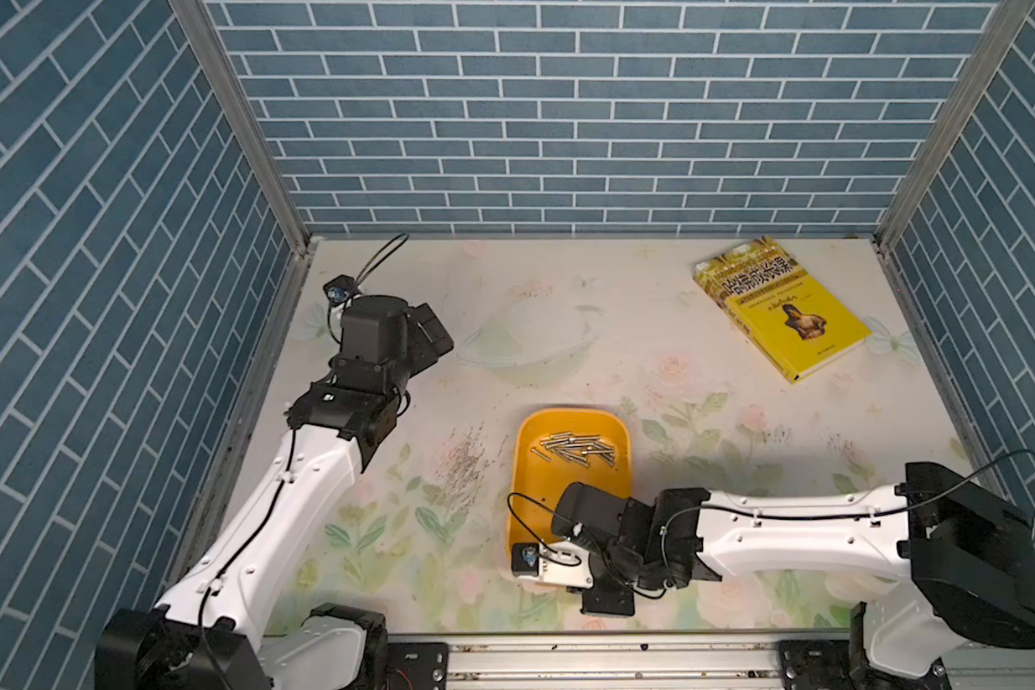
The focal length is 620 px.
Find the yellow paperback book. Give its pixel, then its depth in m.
(803, 329), 1.054 m
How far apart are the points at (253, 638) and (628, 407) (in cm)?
65.0
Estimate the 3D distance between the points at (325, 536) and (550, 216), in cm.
69.3
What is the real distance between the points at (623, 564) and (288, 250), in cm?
94.1
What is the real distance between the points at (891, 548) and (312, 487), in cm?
45.0
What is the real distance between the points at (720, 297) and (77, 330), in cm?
92.1
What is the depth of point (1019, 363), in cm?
91.0
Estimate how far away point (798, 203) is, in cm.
122.0
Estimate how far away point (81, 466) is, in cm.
70.8
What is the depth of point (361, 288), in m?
0.74
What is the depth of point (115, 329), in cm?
76.2
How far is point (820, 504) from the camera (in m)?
0.51
